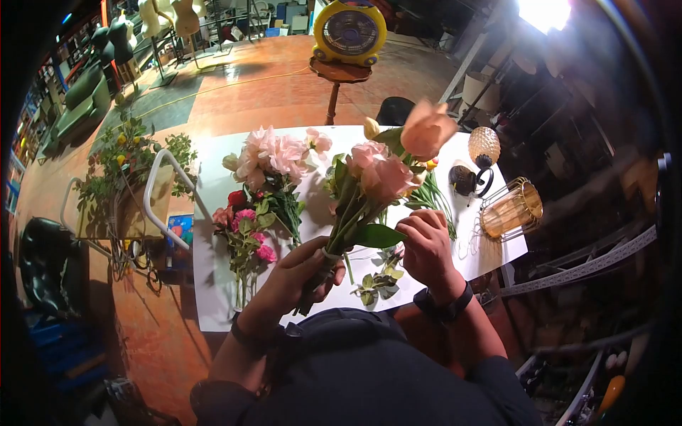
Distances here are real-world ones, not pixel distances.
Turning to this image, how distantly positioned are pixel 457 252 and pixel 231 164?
81.6 centimetres

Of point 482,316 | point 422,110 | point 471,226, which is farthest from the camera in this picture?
point 471,226

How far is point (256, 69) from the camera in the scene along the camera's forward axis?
2.000m

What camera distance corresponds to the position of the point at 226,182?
679 millimetres

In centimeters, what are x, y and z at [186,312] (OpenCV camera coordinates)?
(-98.8, 65.8, 102.7)

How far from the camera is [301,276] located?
253 mm

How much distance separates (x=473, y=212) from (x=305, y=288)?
80.7 centimetres

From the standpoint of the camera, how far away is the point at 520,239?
79.8 cm

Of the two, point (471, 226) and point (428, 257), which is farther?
point (471, 226)

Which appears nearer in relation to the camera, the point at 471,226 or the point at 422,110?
the point at 422,110

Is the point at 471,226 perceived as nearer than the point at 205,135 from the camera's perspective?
Yes

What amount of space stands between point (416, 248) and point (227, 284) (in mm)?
533

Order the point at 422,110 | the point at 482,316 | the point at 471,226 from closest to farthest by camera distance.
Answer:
the point at 422,110, the point at 482,316, the point at 471,226

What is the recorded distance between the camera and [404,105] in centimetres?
167.8

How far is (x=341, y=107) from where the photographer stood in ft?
6.304

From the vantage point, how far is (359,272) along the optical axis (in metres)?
0.635

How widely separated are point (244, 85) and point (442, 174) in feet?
6.694

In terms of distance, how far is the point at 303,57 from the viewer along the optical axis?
7.125 feet

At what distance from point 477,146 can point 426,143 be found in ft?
2.431

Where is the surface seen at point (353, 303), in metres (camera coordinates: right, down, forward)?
(0.038, 0.272, 0.592)

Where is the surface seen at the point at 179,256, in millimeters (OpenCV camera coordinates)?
(-655, 191, 697)

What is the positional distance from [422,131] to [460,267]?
692 millimetres

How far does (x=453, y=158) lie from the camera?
0.905 meters
